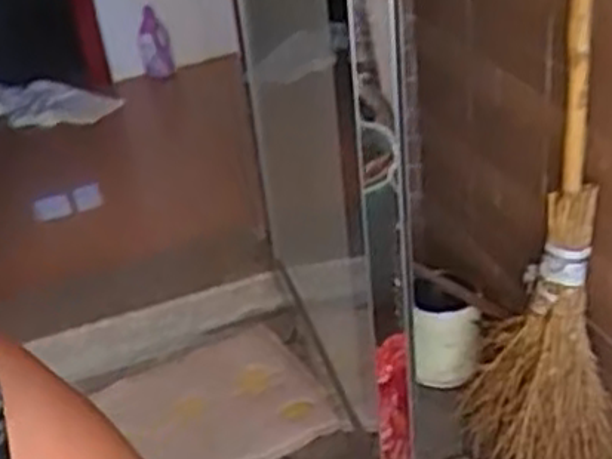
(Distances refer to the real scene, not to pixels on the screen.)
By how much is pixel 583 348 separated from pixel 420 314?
0.375 m

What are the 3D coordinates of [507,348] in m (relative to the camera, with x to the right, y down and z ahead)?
(0.318, 0.189, 1.502)

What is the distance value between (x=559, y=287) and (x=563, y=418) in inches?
7.79

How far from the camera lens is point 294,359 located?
74.73 inches

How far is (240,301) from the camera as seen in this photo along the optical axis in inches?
79.71

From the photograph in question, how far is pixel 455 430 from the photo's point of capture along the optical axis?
166.7cm

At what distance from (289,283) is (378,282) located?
0.189 meters

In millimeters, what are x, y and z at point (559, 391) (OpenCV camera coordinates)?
(373, 240, 1396)

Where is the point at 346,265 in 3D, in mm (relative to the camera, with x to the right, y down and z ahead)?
(81, 75, 1935)

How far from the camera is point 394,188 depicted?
1.769 metres

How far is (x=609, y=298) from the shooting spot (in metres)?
1.363

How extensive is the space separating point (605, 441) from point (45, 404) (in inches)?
45.90

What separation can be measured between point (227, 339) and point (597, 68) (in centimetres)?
100.7

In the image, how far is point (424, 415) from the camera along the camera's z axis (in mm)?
1740

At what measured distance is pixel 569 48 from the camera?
4.034 feet

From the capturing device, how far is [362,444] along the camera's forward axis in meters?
1.658

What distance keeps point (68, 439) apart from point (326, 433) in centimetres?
136.9

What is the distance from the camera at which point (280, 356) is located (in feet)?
6.266
